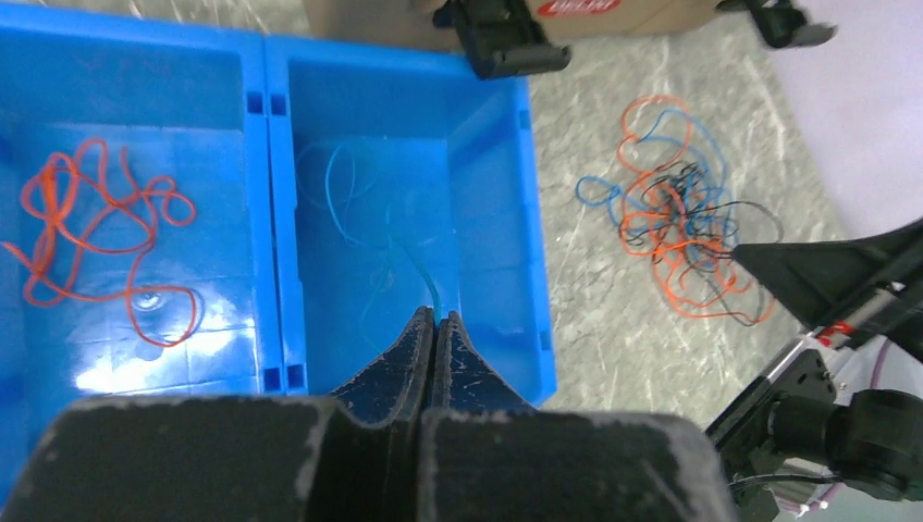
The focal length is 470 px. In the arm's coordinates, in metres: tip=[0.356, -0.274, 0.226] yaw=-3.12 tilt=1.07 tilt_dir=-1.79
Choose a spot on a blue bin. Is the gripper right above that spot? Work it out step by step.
Blue bin: pixel (405, 182)
Spot straight below the gripper: (337, 323)
Gap right in the picture ≈ 0.047 m
Gap up in the picture ≈ 0.111 m
Picture right, in the arm's axes = (cos(yaw), sin(yaw)) = (cos(-3.12), sin(-3.12)) = (-1.000, -0.022)
Picture up, in the arm's axes = (-sin(yaw), cos(yaw)) = (0.022, -1.000)
Move = gap right × picture right + gap up × picture up = 0.047 × (-1.000, -0.022) + 0.111 × (0.022, -1.000) = (-0.045, -0.112) m
Target = tip + move = (0.356, -0.274) + (-0.045, -0.112) = (0.311, -0.386) m
Distance to move = √((-0.045)² + (-0.112)²) = 0.121 m
Lined up (within 0.02 m)? 0.121 ≥ 0.02, so no
